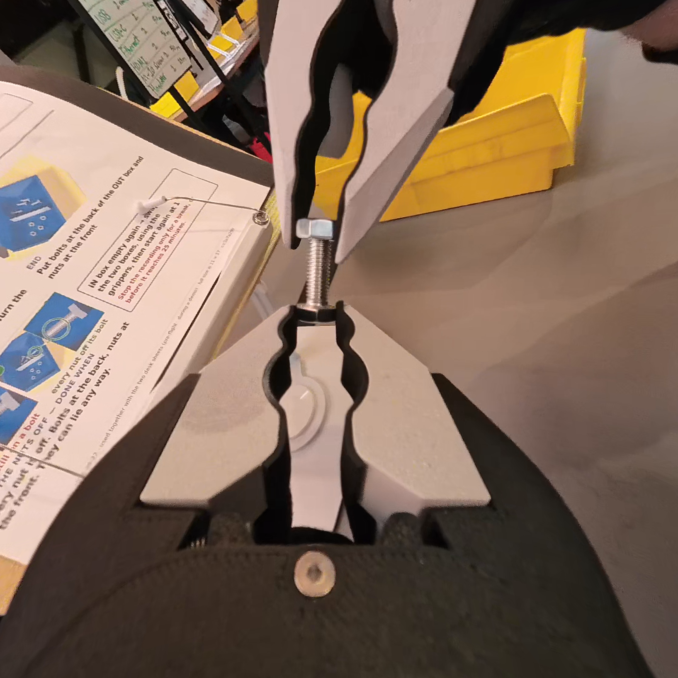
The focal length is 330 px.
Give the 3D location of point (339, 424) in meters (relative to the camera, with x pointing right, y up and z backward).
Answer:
(-0.001, -0.084, -0.326)

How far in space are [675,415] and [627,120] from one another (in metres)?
0.309

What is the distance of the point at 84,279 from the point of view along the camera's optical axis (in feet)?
0.705

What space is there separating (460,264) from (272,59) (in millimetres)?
286

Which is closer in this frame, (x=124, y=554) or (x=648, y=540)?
(x=124, y=554)

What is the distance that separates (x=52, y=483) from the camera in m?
0.171

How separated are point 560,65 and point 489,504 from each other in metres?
0.524

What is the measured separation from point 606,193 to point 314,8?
330mm

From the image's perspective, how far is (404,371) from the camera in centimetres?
9.6

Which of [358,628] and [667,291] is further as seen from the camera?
[667,291]

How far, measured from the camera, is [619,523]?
0.206 m

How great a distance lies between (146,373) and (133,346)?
2.1 cm

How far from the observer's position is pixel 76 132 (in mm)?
251

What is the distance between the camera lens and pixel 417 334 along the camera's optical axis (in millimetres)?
342

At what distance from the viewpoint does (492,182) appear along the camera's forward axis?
36.3cm

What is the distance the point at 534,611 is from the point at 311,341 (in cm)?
36.5

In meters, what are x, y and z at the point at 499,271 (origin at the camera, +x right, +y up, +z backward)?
(0.154, 0.065, -0.336)

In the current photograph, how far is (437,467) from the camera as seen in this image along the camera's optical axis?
0.070 m

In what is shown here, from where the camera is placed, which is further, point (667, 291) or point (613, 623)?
point (667, 291)

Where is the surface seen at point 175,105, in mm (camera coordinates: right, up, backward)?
(-1064, 1508, -2106)

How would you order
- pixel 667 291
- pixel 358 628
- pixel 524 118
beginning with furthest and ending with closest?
1. pixel 524 118
2. pixel 667 291
3. pixel 358 628

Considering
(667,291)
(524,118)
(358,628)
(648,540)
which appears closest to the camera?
(358,628)

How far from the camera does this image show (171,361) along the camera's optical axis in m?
0.208
